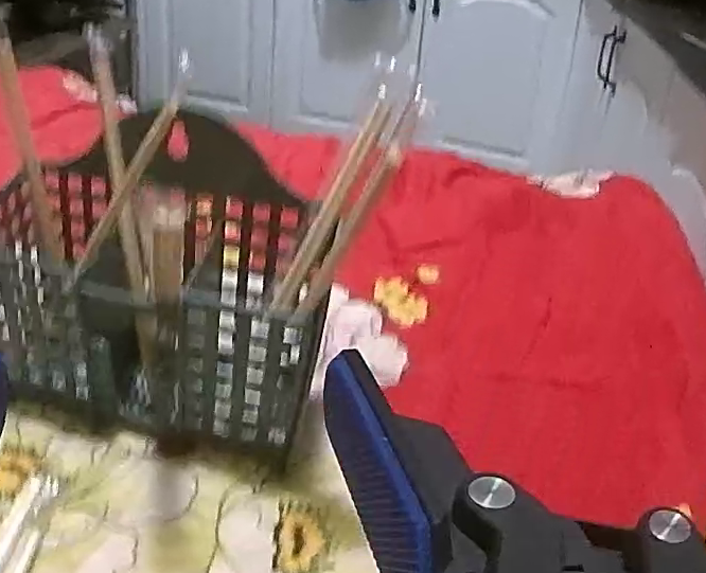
I'd like the distance from the camera to the surface at (x=269, y=454). Reply in plain English.
It's about 329 millimeters away.
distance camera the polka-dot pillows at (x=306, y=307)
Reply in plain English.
I'd need a view that shows the polka-dot pillows, and this one doesn't.
Give an estimate of the distance between the surface at (x=265, y=58) and the surface at (x=99, y=27). Reply in plain English.
My estimate is 479 millimeters.
